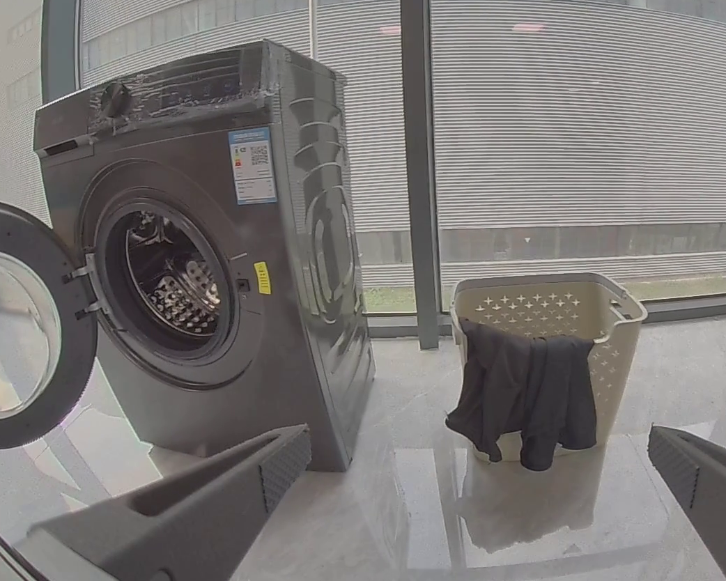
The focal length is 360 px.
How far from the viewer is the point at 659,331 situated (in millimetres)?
1010

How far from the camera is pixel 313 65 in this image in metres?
0.61

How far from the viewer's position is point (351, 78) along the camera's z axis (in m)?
1.03

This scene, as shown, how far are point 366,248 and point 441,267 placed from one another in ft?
0.88

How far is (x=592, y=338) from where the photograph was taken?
0.78 metres

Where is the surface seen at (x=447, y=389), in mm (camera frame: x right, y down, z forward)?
(233, 288, 1017)

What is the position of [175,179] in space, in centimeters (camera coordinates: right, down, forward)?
(-32.1, -17.5, 58.5)

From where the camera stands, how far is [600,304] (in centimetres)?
74.1

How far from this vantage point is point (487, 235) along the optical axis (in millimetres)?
1154

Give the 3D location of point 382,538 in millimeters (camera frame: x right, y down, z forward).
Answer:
(13, 482, 645)

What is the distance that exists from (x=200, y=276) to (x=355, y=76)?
0.74 m

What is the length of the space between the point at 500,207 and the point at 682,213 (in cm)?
69.7

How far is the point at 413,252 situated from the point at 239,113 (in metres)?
0.69

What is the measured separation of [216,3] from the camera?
1.02 metres

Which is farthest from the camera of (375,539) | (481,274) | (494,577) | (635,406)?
(481,274)

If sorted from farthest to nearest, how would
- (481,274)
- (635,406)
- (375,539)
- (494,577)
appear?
(481,274), (635,406), (375,539), (494,577)

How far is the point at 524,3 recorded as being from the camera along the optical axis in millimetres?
796

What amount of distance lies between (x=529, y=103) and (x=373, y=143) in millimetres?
508

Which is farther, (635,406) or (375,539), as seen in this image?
(635,406)

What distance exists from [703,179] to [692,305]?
50.1 cm

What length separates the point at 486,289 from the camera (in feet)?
2.70

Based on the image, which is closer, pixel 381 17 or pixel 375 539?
pixel 375 539
